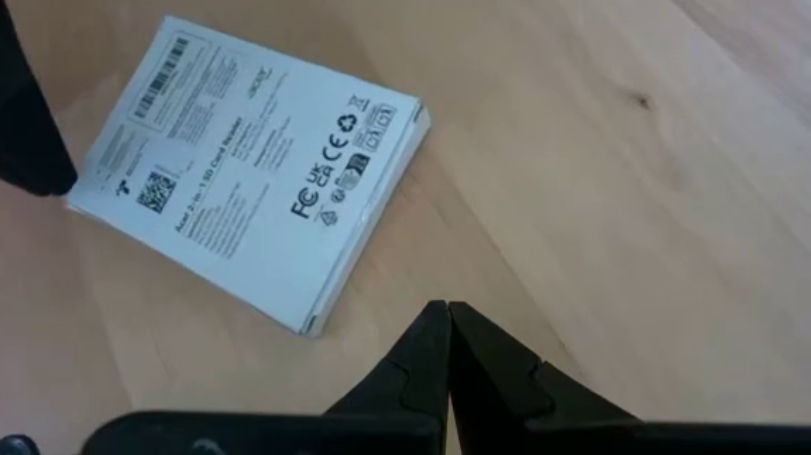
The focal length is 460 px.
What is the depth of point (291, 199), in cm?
14.8
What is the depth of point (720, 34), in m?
0.14
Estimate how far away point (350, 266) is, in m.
0.15
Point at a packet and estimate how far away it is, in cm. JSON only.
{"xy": [254, 164], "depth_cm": 15.5}
